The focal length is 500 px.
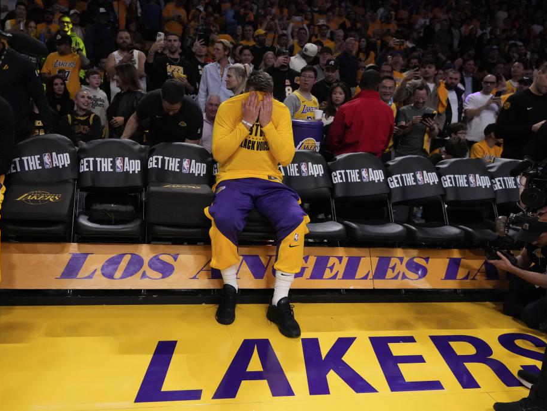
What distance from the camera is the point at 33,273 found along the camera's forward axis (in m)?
3.76

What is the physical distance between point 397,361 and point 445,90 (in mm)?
6033

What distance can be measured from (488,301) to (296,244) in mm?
2132

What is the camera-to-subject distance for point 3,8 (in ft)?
28.9

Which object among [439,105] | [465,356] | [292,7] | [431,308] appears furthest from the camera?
[292,7]

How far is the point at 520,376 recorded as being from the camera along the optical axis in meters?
3.40

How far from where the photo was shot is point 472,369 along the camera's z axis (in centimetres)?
353

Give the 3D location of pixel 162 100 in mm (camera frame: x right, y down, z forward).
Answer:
(-1070, -1008, 4829)

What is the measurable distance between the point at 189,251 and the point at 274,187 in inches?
34.1

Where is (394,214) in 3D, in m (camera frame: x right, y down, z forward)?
(1.29, 0.10, 5.38)

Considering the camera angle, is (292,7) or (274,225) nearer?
(274,225)

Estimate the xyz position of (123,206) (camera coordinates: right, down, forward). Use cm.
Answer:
(-120, 1, 401)

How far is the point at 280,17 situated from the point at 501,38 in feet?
19.8

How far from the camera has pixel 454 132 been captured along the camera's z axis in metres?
7.27

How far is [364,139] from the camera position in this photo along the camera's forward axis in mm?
5377

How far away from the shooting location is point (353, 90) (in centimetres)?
952

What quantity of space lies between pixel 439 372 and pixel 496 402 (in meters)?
0.49

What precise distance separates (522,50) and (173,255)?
11721mm

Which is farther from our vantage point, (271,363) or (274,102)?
(274,102)

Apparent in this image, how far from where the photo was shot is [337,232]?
4.23m

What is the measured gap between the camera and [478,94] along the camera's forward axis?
8104 mm

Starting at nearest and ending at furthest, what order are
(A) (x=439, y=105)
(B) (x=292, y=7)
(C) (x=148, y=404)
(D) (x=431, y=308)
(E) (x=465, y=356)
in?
(C) (x=148, y=404)
(E) (x=465, y=356)
(D) (x=431, y=308)
(A) (x=439, y=105)
(B) (x=292, y=7)

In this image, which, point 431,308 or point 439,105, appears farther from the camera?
point 439,105
